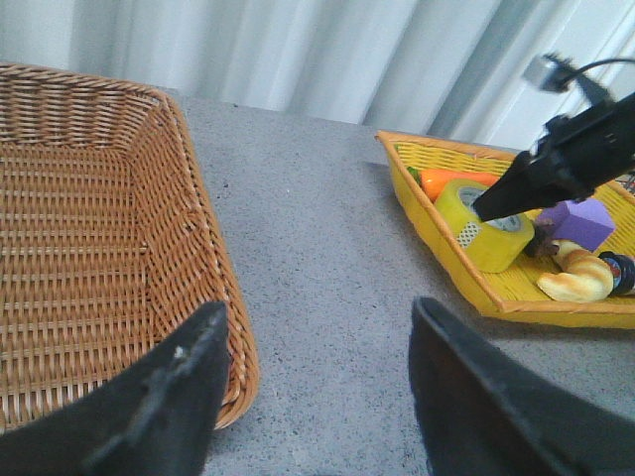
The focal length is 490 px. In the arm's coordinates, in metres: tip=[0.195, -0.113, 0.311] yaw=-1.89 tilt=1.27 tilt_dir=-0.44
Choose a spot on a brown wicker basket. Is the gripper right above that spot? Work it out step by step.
Brown wicker basket: pixel (113, 252)
Where the gripper would land: below the picture
Error right in the picture ≈ -0.079 m
Error up in the picture ≈ 0.190 m
Picture right, in the arm's axes = (cos(yaw), sin(yaw)) = (cos(-1.89), sin(-1.89)) = (-0.314, -0.949)
Picture up, in the arm's axes = (-sin(yaw), cos(yaw)) = (0.949, -0.314)
Move = error right · picture right + error up · picture up = -0.079 · (-0.314, -0.949) + 0.190 · (0.949, -0.314) = (0.205, 0.015) m
Goal = tip + move = (0.195, -0.113) + (0.205, 0.015) = (0.400, -0.098) m
Length of the move = √(0.205² + 0.015²) = 0.206 m
Lined up (within 0.02 m)? 0.206 ≥ 0.02, so no
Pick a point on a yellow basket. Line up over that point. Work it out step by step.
Yellow basket: pixel (517, 304)
Where the gripper would land: below the picture
Error right in the picture ≈ 0.237 m
Error up in the picture ≈ 0.203 m
Picture right, in the arm's axes = (cos(yaw), sin(yaw)) = (cos(-1.89), sin(-1.89)) = (-0.314, -0.949)
Picture up, in the arm's axes = (-sin(yaw), cos(yaw)) = (0.949, -0.314)
Move = error right · picture right + error up · picture up = 0.237 · (-0.314, -0.949) + 0.203 · (0.949, -0.314) = (0.118, -0.289) m
Goal = tip + move = (0.195, -0.113) + (0.118, -0.289) = (0.313, -0.402) m
Length of the move = √(0.118² + (-0.289)²) = 0.312 m
Lined up before the move (within 0.02 m)? 0.312 ≥ 0.02, so no
